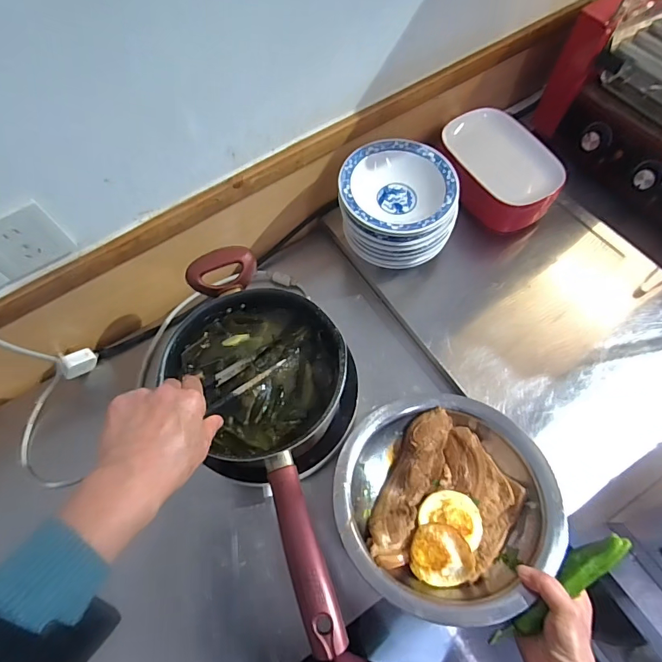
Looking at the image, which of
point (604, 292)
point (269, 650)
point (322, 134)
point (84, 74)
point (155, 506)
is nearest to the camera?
point (155, 506)

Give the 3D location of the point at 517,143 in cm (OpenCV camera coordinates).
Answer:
(29.8, -29.9, 69.3)

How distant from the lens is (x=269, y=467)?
478mm

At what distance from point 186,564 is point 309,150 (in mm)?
601

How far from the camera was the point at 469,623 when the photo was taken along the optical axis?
45.2cm

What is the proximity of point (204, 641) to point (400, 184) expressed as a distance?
0.677 metres

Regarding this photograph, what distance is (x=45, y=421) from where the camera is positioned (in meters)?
0.673

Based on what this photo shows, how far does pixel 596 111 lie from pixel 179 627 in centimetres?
98.0

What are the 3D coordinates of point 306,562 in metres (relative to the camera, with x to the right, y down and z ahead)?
(-0.023, 0.220, 0.412)

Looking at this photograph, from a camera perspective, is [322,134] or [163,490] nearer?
[163,490]

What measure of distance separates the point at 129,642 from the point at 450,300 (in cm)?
67.9

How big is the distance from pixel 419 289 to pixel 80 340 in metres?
0.554

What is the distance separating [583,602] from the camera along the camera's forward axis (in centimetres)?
45.9

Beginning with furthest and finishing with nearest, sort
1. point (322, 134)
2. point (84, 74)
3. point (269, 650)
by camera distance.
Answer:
point (84, 74) → point (322, 134) → point (269, 650)

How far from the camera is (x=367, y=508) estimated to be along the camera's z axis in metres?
0.566

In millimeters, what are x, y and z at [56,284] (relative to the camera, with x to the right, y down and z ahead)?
(-350, -59, 554)

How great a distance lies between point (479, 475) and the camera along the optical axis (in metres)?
0.564

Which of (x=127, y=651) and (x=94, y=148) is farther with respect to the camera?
(x=94, y=148)

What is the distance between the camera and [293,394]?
54.0 centimetres

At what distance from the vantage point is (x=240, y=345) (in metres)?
0.558

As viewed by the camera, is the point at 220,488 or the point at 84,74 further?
the point at 84,74

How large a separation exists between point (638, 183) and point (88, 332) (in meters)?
0.906

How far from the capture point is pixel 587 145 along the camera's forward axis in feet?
2.413
